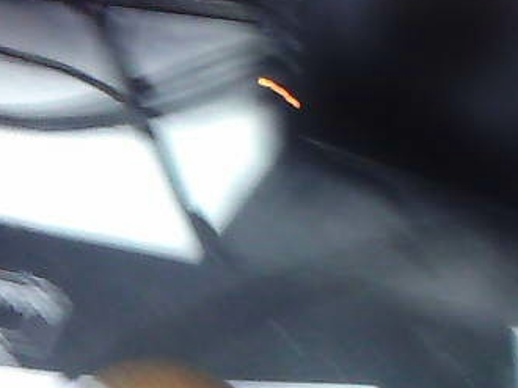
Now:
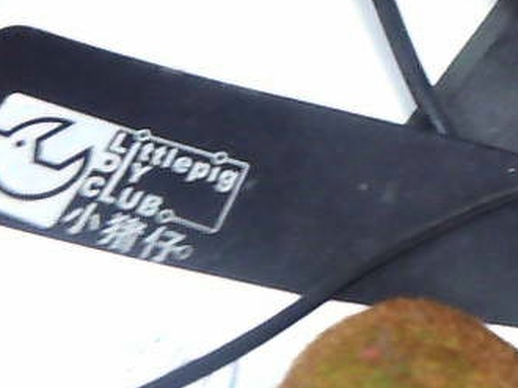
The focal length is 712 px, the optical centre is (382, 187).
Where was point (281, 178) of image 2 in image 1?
[78, 293]
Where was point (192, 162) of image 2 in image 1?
[10, 285]
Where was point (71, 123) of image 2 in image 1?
out of view
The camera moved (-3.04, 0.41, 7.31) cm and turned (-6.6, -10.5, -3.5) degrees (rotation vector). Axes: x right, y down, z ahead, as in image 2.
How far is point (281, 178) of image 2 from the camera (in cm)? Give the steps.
In image 1: (78, 293)
Lens distortion: small
Without the rotation = (78, 293) rotated by (6.6, 10.5, 3.5) degrees = (222, 193)
Parallax in x = 222 - 281 = -59 px
Pixels from centre = 222 - 382 = -160 px
Depth = (focal length * move right - pixels from centre * move ahead) / parallax = (712 * (-3.04) - (-160) * 7.31) / (-59) = (-2164.48 - (-1169.6)) / (-59) = -994.88 / (-59) = 16.9 cm
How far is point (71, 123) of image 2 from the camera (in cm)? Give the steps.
In image 1: out of view, so can't triangulate
Estimated depth ~ 18.0 cm
